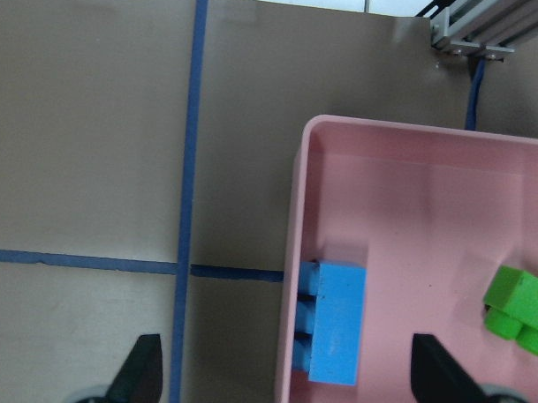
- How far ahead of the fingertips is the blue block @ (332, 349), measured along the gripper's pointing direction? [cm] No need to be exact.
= 16
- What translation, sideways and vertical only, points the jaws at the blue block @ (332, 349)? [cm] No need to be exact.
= right by 5 / down by 9
